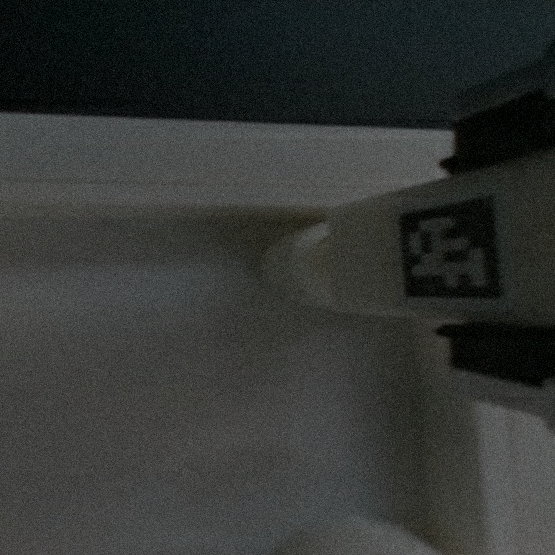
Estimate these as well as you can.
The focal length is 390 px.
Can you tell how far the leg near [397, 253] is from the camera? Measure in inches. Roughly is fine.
The depth is 3 in.

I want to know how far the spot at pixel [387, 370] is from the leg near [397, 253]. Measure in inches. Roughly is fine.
roughly 3 in

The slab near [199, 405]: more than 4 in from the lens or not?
yes

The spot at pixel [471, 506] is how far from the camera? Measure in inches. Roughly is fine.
That's 5 in.

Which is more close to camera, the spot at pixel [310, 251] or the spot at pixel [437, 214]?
The spot at pixel [437, 214], I think.

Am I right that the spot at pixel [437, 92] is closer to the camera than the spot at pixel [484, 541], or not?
no

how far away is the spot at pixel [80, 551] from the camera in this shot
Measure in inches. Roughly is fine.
That's 5 in.

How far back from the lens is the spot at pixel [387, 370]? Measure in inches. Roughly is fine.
Approximately 6 in.

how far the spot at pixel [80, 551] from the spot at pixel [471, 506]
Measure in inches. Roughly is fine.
It comes to 3 in.

